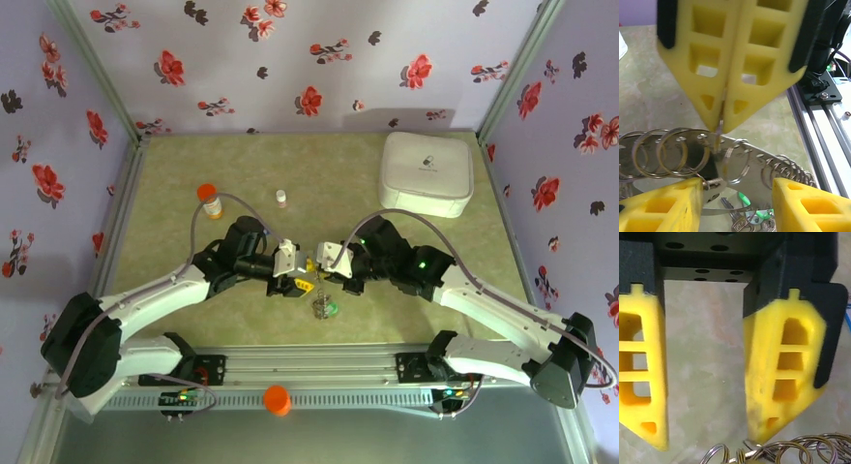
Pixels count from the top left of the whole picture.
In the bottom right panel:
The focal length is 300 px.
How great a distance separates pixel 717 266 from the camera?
128 mm

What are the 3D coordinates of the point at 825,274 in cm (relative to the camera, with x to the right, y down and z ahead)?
(3.1, -2.5, 10.2)

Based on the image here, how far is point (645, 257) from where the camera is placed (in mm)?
94

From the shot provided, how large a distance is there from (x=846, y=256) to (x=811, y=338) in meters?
0.35

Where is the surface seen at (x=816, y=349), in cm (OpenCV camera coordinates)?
(3.0, 0.1, 10.9)

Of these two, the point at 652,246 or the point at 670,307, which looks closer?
the point at 652,246

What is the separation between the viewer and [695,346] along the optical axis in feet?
1.03

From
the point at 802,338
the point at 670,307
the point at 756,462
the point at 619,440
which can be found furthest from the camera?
the point at 670,307

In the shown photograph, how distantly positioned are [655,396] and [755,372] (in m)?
0.04

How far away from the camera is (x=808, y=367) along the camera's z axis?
11.0 centimetres

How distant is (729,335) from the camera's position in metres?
0.33

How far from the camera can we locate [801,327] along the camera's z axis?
4.30 inches

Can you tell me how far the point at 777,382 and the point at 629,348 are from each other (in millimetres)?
59

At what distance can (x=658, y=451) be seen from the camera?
262 millimetres

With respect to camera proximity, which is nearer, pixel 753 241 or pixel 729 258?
pixel 753 241

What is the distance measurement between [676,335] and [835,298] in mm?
233

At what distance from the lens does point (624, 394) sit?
0.10 metres

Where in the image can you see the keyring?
(820,453)
